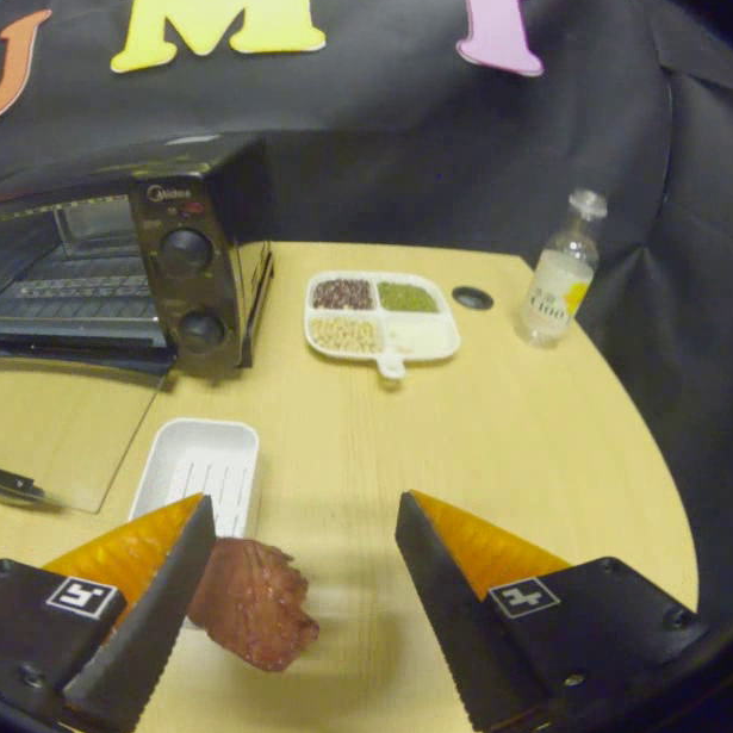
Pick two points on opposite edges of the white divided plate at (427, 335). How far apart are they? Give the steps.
Physical size ≈ 16.0 cm
Edges: (303, 322), (457, 329)
Size in pixels = sqrt((457 - 303)^2 + (329 - 322)^2) = 154 px
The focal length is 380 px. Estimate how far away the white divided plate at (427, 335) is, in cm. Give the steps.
Distance from the camera = focal length * physical size / size in pixels = 380 * 16.0 / 154 = 39.5 cm
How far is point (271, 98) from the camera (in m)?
0.475
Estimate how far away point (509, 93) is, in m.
0.431
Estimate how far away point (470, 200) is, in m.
0.586
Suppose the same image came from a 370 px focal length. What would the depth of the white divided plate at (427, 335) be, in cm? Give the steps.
Distance from the camera = focal length * physical size / size in pixels = 370 * 16.0 / 154 = 38.4 cm
